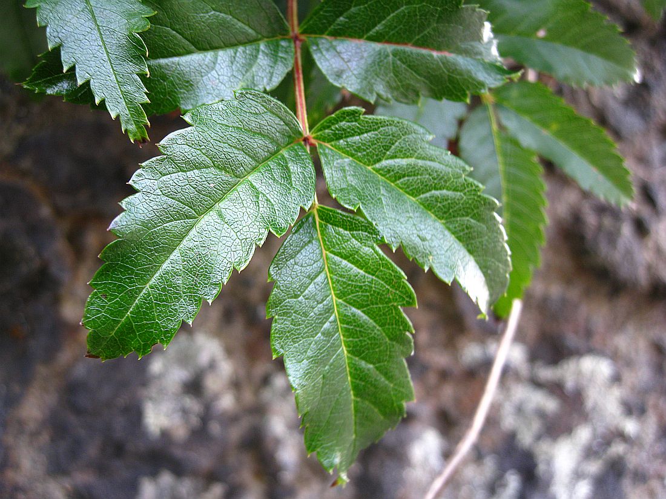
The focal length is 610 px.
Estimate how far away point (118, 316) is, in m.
0.08
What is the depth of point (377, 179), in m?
0.09
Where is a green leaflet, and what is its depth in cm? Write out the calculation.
Position in the image: (341, 334)
Endpoints: (327, 208), (345, 478)
Size in the image = √((345 - 327)² + (478 - 208)²) = 271 px
Real size ≈ 3.8 cm
Distance = focal length × real size / size in the image = 610 × 3.8 / 271 = 8.6 cm
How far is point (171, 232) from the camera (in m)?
0.08
